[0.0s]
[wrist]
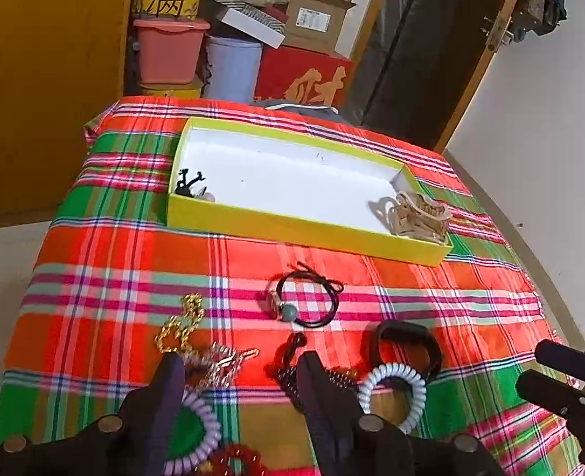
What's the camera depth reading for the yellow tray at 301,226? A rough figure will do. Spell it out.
Twenty-seven centimetres.

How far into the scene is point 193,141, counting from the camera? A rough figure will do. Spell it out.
Thirty-five centimetres.

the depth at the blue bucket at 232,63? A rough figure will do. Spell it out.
Ninety-six centimetres.

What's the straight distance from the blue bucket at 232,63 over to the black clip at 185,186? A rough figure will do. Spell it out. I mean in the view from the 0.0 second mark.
Eighty-seven centimetres.

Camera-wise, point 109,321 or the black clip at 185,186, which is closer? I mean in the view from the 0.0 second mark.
Point 109,321.

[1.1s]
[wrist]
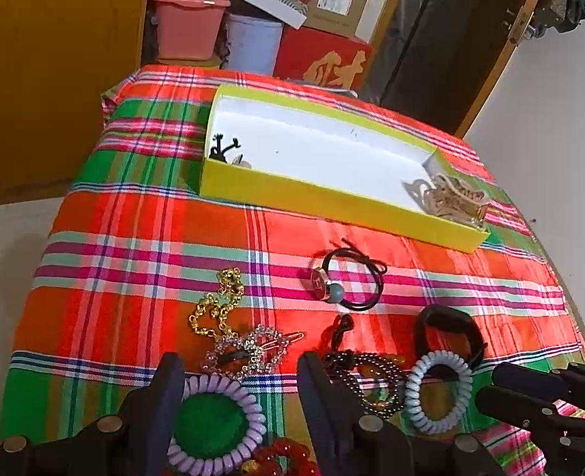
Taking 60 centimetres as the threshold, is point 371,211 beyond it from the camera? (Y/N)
N.

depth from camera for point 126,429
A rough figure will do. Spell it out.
Six centimetres.

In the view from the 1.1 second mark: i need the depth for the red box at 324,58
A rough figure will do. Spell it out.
One hundred thirteen centimetres.

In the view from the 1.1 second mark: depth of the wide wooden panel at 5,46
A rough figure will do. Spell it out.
Forty centimetres.

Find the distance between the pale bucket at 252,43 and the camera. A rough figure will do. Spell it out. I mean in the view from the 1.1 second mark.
Ninety-two centimetres.

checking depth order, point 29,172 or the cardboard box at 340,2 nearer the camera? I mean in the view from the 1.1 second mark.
Point 29,172.

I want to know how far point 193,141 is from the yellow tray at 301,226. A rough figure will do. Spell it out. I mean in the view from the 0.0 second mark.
Seventeen centimetres.

